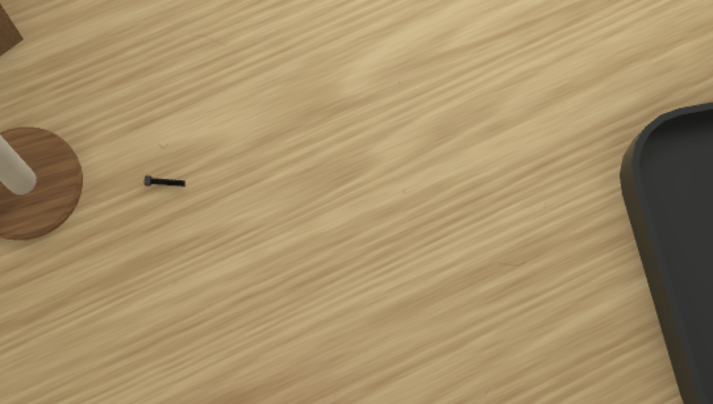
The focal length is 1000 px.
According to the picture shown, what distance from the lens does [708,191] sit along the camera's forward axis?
589 mm

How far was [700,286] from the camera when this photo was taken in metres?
0.574

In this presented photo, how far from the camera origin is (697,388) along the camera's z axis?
1.765ft

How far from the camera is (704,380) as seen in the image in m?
0.560

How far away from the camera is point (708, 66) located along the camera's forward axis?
61.4 cm

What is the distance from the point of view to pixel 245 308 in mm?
561

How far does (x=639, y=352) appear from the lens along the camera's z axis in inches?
22.26
